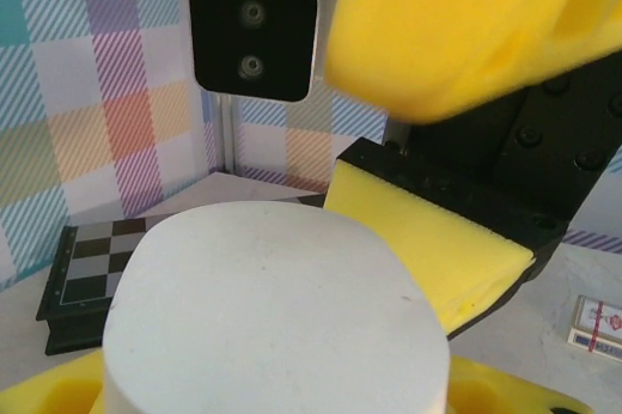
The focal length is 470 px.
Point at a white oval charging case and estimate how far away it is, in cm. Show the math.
Location: (275, 349)
Opposite edges: (104, 335), (445, 335)
Apparent size = 445 - 104 = 341 px
Actual size ≈ 4.3 cm
Depth = focal length * actual size / apparent size = 470 * 4.3 / 341 = 5.9 cm
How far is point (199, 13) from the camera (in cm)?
14.9
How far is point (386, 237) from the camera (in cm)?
11.6
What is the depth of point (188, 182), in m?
0.835
